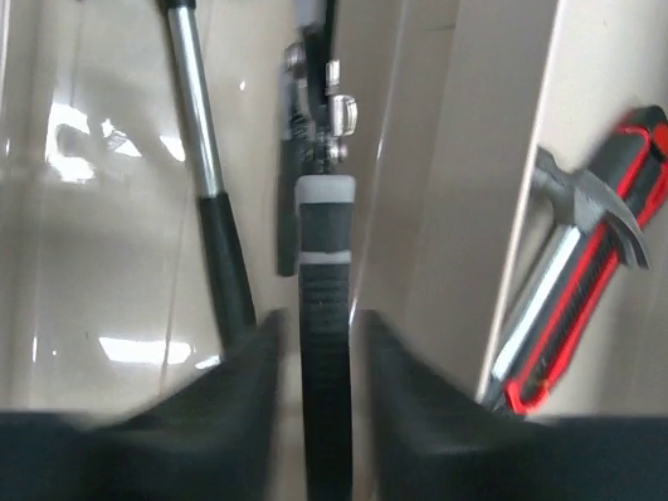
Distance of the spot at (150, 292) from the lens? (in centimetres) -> Approximately 27.6 cm
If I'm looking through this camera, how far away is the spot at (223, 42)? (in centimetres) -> Approximately 27.0 cm
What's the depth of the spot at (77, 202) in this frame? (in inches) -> Approximately 9.9 in
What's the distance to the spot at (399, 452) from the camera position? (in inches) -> Approximately 2.8 in
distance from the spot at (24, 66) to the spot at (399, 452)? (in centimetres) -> Approximately 23.4 cm
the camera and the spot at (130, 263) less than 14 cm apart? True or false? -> False
